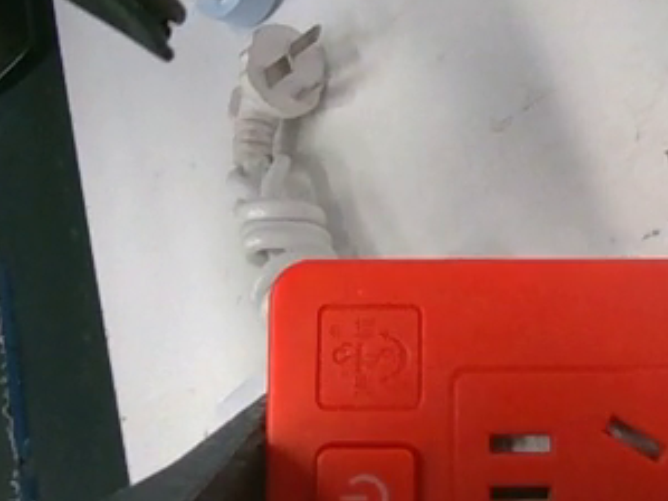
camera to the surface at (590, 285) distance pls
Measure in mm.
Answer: 113 millimeters.
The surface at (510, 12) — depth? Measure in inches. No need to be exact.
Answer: Roughly 12 inches from the viewpoint.
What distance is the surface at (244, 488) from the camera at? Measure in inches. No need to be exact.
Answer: Depth: 4 inches.
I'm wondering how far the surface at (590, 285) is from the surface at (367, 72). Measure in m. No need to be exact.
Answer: Around 0.25 meters.
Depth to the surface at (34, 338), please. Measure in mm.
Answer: The surface at (34, 338) sits about 436 millimeters away.
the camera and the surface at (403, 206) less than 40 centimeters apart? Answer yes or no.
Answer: yes
